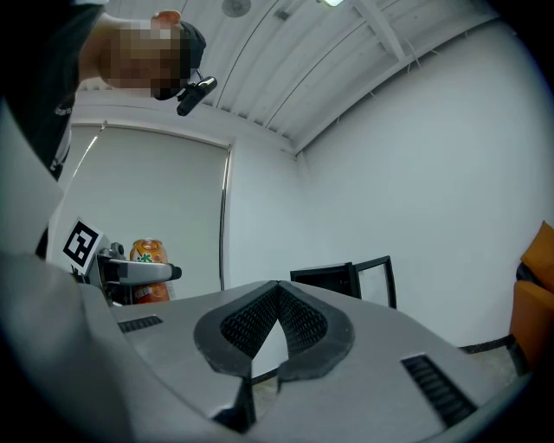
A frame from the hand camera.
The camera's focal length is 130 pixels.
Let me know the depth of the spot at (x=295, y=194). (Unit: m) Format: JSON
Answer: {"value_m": 1.72}
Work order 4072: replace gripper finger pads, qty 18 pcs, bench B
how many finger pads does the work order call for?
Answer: The work order calls for 18 pcs.
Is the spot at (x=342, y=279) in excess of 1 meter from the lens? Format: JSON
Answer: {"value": false}
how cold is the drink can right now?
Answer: Can't tell its temperature from a photo.
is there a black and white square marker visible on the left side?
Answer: Yes, there is.
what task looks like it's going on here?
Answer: Someone seems to be using grippers to grasp or move an orange can.
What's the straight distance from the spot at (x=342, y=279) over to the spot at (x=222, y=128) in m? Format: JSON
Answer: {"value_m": 1.98}
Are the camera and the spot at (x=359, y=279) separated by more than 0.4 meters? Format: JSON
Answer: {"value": true}
